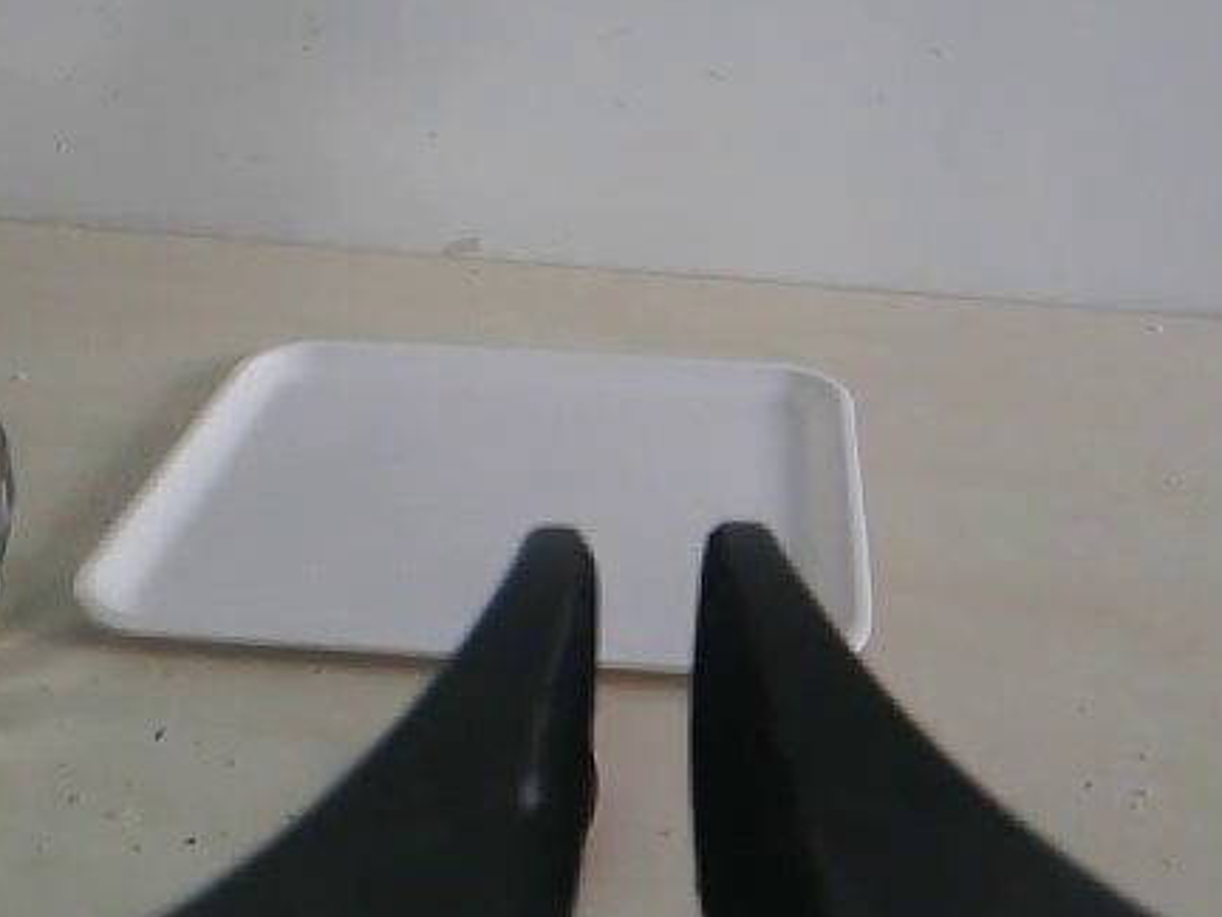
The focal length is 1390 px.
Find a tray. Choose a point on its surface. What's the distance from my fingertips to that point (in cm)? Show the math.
Where the fingertips would meet: pixel (653, 624), depth ≈ 12.0 cm
Tray: pixel (355, 493), depth ≈ 52.4 cm
Ahead = object depth - fingertip depth = 52.4 - 12.0 = 40.4 cm
Right of the fingertips ≈ -11.4 cm
Down from the fingertips ≈ 5.8 cm
Total distance = √(ahead² + right² + down²) = √(40.4² + (-11.4)² + 5.8²) = 42.4 cm
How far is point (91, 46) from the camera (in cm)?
70.5
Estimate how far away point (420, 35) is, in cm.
67.7
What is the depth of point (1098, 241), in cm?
67.0
